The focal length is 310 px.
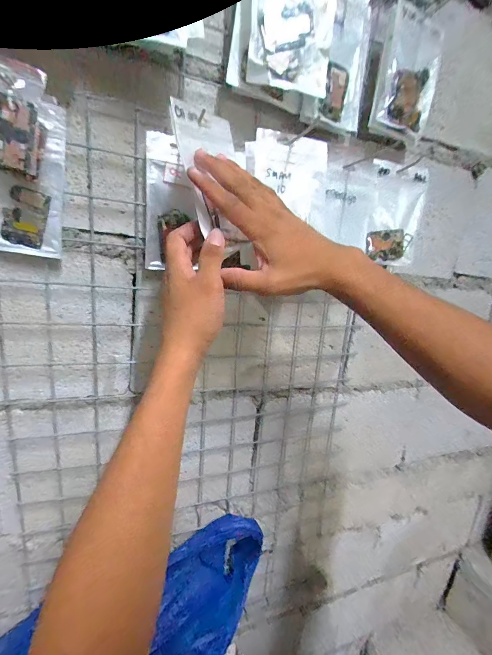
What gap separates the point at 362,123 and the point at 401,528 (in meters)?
0.951

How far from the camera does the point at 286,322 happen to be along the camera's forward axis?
555mm

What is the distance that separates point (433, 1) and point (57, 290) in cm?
65.8

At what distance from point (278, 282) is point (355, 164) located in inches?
10.06

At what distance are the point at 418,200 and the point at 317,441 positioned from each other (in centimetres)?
48.4

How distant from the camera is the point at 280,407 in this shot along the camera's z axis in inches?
23.66

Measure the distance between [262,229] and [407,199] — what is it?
12.29 inches

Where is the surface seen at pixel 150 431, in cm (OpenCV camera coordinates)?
(-8.0, 8.7, 26.4)

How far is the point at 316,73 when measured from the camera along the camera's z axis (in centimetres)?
38.8

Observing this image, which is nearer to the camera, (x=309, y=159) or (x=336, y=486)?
(x=309, y=159)

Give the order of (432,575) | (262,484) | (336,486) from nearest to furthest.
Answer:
1. (262,484)
2. (336,486)
3. (432,575)

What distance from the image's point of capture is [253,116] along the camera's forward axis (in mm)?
437

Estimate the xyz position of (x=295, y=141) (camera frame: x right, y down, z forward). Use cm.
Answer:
(6.2, -22.9, 38.9)

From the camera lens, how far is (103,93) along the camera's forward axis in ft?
1.252

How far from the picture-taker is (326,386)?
2.058 feet

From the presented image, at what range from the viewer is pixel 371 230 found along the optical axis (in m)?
0.491

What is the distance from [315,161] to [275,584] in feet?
2.709

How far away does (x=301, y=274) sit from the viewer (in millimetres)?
319

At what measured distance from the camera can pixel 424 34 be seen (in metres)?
0.433

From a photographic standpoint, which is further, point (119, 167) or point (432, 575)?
point (432, 575)

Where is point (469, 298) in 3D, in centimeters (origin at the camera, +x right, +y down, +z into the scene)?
(52.9, -6.9, 72.9)

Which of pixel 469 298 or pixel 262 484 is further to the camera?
pixel 469 298

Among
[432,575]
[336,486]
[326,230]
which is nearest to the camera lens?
[326,230]
